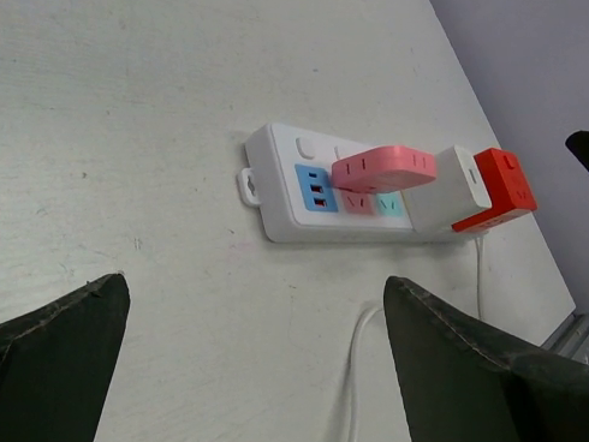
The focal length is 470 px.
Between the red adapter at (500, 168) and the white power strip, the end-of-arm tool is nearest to the white power strip.
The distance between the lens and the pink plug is 29.7 centimeters.
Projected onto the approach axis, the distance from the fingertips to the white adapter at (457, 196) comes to 17.3 centimeters.
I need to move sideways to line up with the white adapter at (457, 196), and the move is 14.8 centimeters right.
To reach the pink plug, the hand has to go right.
